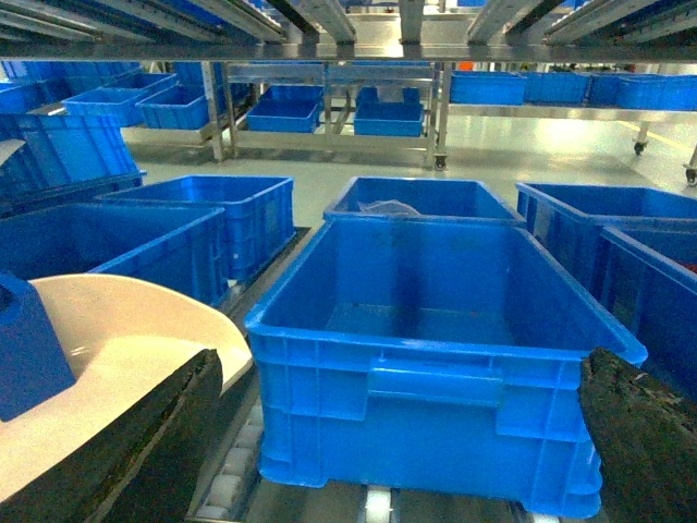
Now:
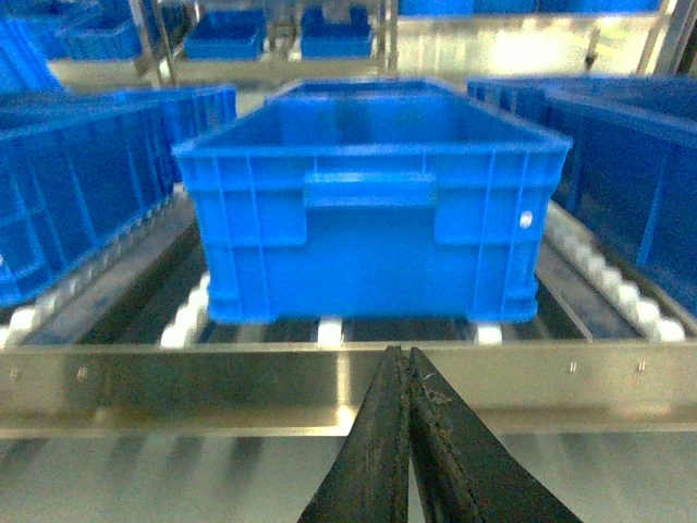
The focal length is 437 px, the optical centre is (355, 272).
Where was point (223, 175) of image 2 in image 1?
[291, 352]
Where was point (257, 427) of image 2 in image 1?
out of view
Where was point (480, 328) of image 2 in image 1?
[537, 518]
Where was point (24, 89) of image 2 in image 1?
[106, 175]
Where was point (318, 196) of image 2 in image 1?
[382, 385]
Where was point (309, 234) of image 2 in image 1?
[368, 412]
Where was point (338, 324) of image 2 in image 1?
[386, 492]
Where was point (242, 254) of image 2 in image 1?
[299, 421]
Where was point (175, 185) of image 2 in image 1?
[230, 280]
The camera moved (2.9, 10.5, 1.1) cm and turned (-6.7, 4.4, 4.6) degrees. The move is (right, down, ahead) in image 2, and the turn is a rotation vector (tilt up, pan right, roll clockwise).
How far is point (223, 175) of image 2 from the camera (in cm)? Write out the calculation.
Match in image 1: (291, 352)
Lens distortion: small
Corrected for the turn = (291, 352) rotated by (6.7, -4.4, -4.6) degrees = (262, 307)
Disparity in y = 307 - 175 = 132 px
Pixels from centre = 307 - 272 = 35 px
Depth = (focal length * move down - pixels from centre * move ahead) / disparity = (437 * 10.5 - 35 * 1.1) / 132 = (4588.5 - 38.5) / 132 = 4550 / 132 = 34.5 cm
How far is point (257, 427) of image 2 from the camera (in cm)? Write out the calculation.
Match in image 1: out of view, so can't triangulate
Estimated depth ≈ 37.0 cm
